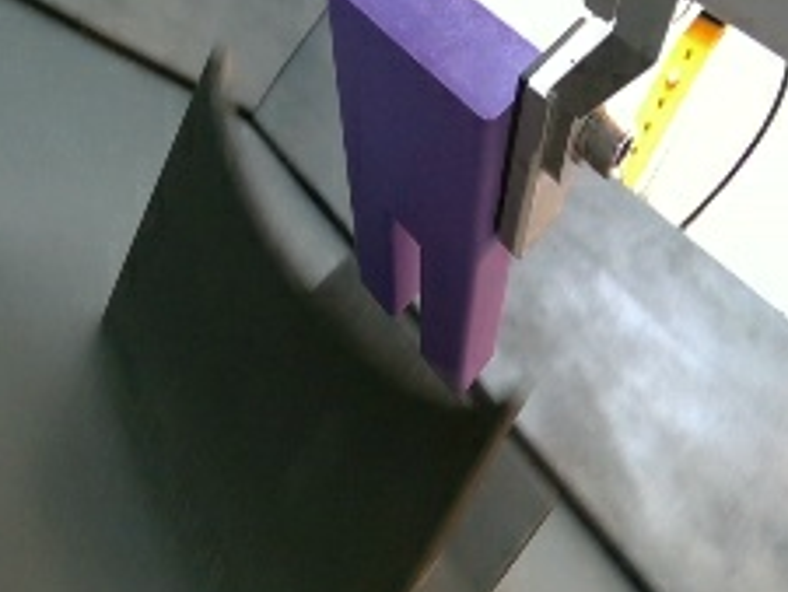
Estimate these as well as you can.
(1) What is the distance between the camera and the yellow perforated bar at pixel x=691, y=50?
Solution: 48.8 cm
